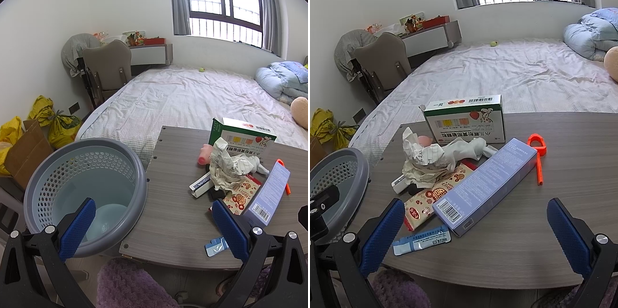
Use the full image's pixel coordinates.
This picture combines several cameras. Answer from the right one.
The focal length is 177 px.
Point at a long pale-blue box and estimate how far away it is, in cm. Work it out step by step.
Pixel: (486, 186)
Endpoints: (475, 169), (501, 200)
Apparent size = sqrt((501 - 475)**2 + (200 - 169)**2) = 40 px
Physical size ~ 5.1 cm
Distance = focal length * physical size / apparent size = 177 * 5.1 / 40 = 22.6 cm
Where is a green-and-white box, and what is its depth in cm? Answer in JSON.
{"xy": [466, 120], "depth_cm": 27.8}
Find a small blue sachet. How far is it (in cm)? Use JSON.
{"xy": [423, 242], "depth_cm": 19.9}
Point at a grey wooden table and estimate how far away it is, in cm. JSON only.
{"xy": [604, 189], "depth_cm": 19.9}
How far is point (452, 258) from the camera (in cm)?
18.3
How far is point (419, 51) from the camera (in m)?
1.262
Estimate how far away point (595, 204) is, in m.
0.189
